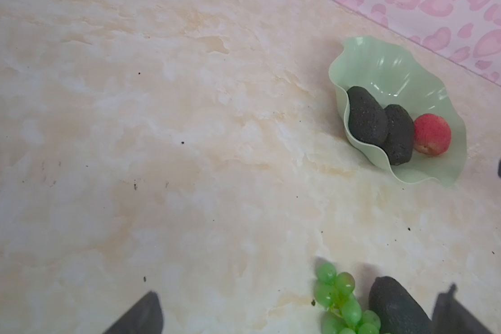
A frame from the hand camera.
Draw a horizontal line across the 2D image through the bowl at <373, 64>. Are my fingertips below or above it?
In the 2D image, the fingertips are below the bowl at <373, 64>.

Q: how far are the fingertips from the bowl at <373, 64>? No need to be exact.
Distance is 42 cm.

